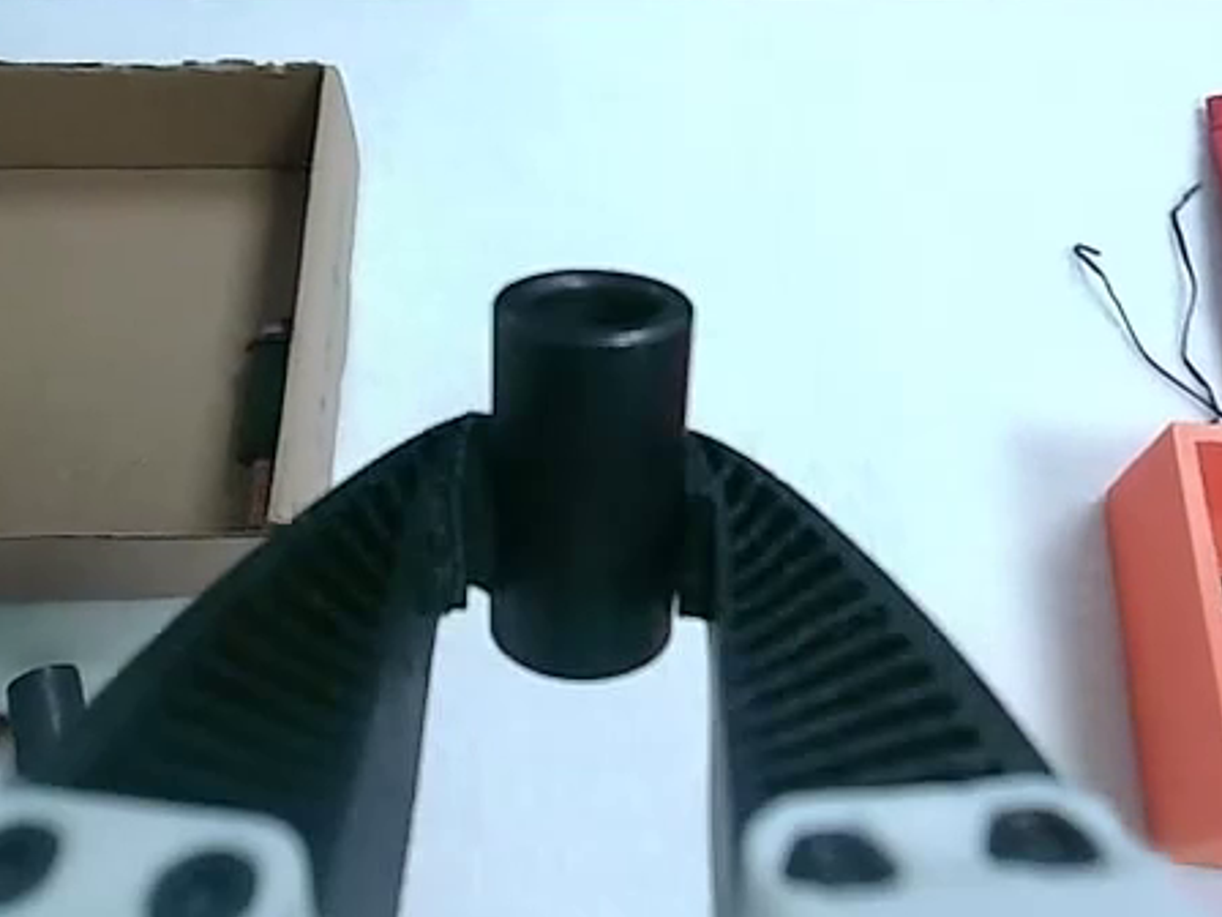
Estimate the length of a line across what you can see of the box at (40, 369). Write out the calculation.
Actual span ≈ 15.7 cm
Edges: (40, 66), (40, 596)
Span in pixels = 596 − 66 = 530 px
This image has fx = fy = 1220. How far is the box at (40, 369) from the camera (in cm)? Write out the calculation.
Distance = focal length × actual span ÷ span in pixels = 1220 × 15.7 ÷ 530 = 36.1 cm
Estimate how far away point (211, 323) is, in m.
0.382
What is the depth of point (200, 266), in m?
0.393
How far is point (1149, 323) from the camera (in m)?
0.390
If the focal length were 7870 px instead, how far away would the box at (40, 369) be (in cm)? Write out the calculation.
Distance = focal length × actual span ÷ span in pixels = 7870 × 15.7 ÷ 530 = 233.1 cm
